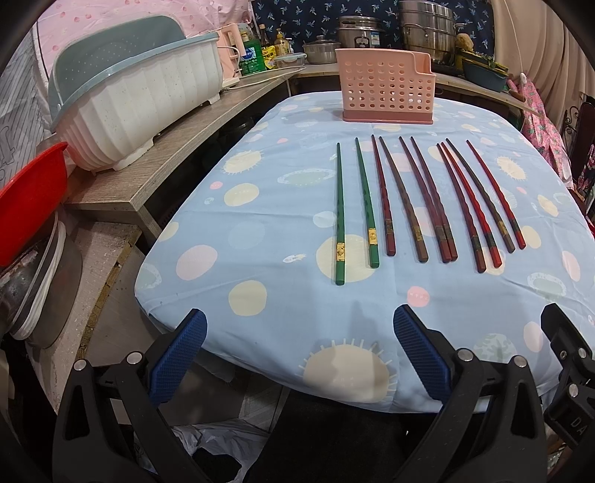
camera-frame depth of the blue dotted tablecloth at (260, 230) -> 0.235 m
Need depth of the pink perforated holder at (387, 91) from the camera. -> 0.321 m
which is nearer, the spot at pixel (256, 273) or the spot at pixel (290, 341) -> the spot at pixel (290, 341)
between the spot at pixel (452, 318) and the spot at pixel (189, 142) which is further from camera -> the spot at pixel (189, 142)
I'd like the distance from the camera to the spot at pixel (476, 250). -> 0.167 m
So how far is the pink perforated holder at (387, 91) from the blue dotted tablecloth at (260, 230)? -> 0.334 m
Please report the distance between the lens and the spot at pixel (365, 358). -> 0.139 m
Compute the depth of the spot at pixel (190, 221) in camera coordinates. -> 0.269 m
